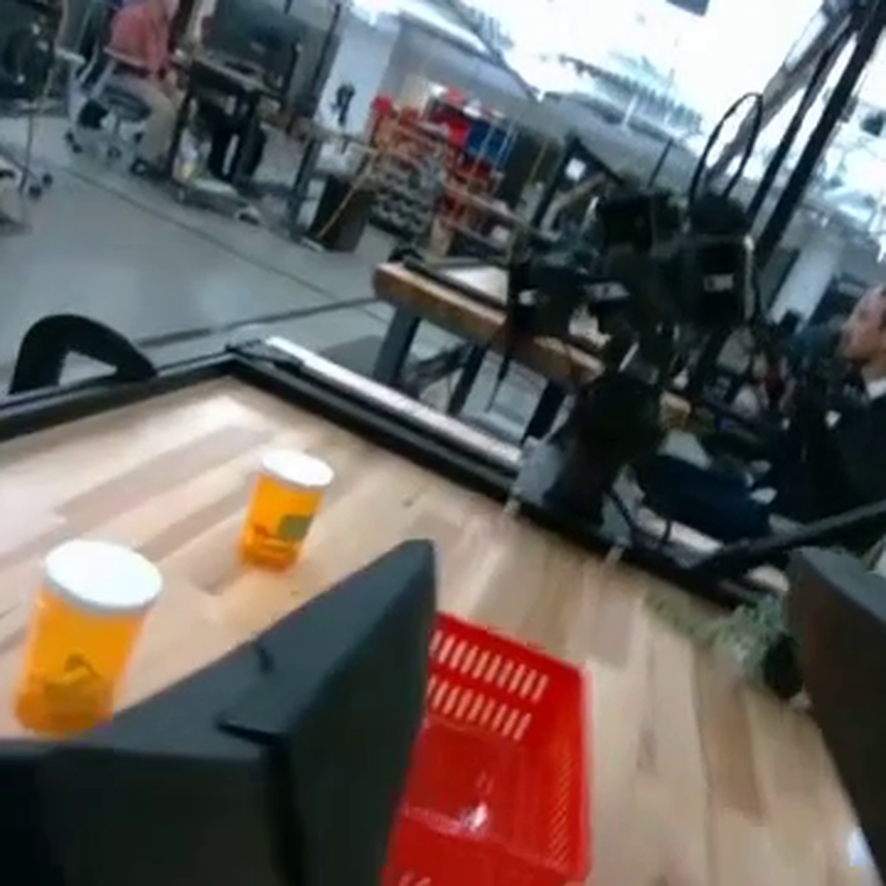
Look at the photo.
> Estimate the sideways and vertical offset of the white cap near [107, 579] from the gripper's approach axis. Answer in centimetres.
left 19.4 centimetres, down 10.7 centimetres
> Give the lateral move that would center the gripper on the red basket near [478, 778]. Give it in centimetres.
left 4.9 centimetres
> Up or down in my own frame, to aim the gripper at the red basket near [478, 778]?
down
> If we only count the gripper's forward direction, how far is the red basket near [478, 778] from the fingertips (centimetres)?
23.5 centimetres
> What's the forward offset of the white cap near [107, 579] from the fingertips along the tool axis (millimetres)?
192 millimetres
